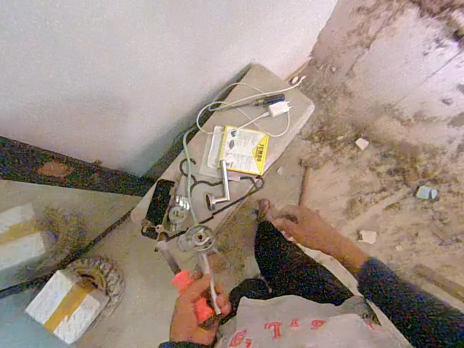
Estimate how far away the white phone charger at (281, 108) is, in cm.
80.7
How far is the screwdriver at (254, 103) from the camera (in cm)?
81.4
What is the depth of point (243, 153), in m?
0.786
